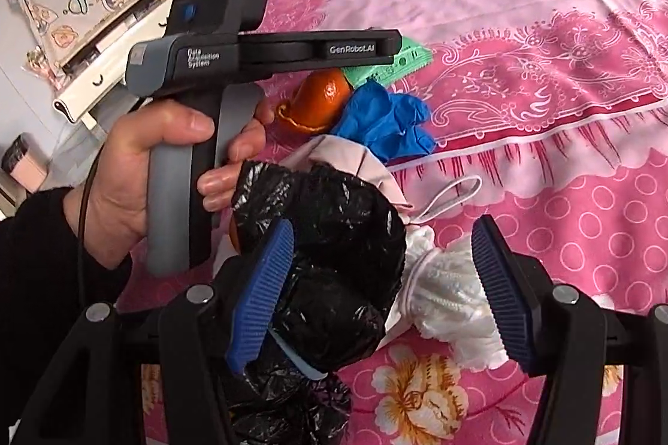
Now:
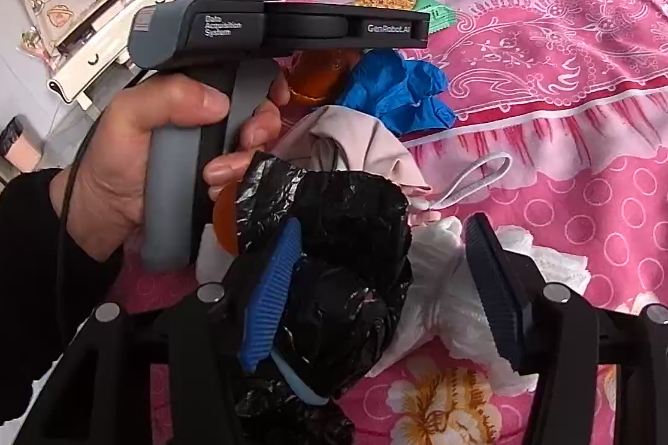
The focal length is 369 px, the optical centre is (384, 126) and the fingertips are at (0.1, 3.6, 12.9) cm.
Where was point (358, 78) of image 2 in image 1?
[351, 111]
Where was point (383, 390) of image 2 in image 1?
[368, 374]
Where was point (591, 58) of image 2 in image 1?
[562, 86]
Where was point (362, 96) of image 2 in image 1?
[354, 127]
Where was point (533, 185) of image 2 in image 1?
[501, 202]
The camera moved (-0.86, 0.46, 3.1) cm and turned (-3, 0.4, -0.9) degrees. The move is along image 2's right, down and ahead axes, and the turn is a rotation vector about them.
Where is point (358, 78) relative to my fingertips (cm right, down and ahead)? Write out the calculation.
Match in image 1: (351, 111)
Lens distortion: small
With the camera's turn undone = (351, 111) rotated by (3, -0.4, 0.9) degrees = (349, 91)
Parallax in y = 91 − 78 = 13 px
Pixels from centre = 91 − 126 = -35 px
Depth = (focal length × move down − pixels from centre × move ahead) ÷ parallax = (369 × 0.46 − (-35) × 3.1) ÷ 13 = (169.74 − (-108.5)) ÷ 13 = 278.24 ÷ 13 = 21.4 cm
Right of the camera = (x − centre x) × depth ÷ focal length = (358 − 384) × 21.4 ÷ 369 = -1.5 cm
Down from the camera = (y − centre y) × depth ÷ focal length = (78 − 126) × 21.4 ÷ 369 = -2.8 cm
Offset = (right, down, depth) − fingertips = (-1.5, -2.8, 21.4) − (0.1, 3.6, 12.9) = (-1.6, -6.4, 8.5) cm
Between the fingers? no
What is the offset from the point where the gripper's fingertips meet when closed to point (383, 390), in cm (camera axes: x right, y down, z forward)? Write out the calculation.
Match in image 1: (368, 374)
Lens distortion: significant, but it mostly cancels in the depth
With the camera's turn undone = (368, 374) rotated by (3, -0.4, 0.9) degrees = (362, 347)
Parallax in y = 347 − 390 = -43 px
Pixels from centre = 347 − 126 = 221 px
Depth = (focal length × move down − pixels from centre × move ahead) ÷ parallax = (369 × 0.46 − 221 × 3.1) ÷ (-43) = (169.74 − 685.1) ÷ (-43) = -515.36 ÷ (-43) = 12.0 cm
Right of the camera ≈ -0.1 cm
Down from the camera ≈ 10.6 cm
Offset = (right, down, depth) − fingertips = (-0.1, 10.6, 12.0) − (0.1, 3.6, 12.9) = (-0.2, 7.0, -0.9) cm
Between the fingers? no
